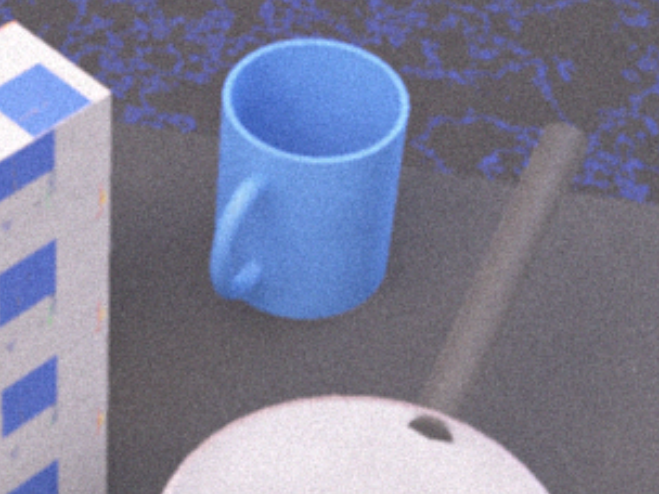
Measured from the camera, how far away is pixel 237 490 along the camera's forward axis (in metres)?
0.969

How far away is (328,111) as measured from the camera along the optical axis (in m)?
1.128

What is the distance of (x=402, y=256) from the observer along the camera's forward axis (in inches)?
45.27

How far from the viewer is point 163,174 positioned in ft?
3.867

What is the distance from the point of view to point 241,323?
110.8 cm

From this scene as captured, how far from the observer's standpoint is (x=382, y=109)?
1103 millimetres

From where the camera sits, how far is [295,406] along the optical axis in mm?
949
